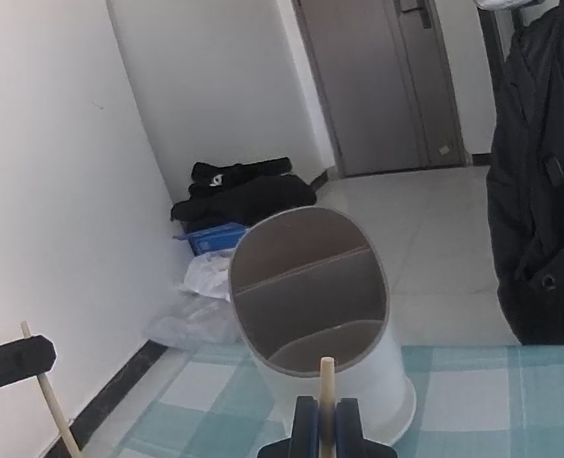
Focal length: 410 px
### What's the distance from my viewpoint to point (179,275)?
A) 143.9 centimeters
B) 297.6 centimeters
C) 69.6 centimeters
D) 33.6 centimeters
A

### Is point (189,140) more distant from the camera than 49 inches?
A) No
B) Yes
B

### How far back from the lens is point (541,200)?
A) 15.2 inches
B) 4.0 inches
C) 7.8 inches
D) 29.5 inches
A

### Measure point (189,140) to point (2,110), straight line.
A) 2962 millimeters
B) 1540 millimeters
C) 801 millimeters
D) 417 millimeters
C

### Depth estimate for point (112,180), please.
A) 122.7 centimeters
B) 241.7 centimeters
A

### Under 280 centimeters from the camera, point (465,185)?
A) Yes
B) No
A

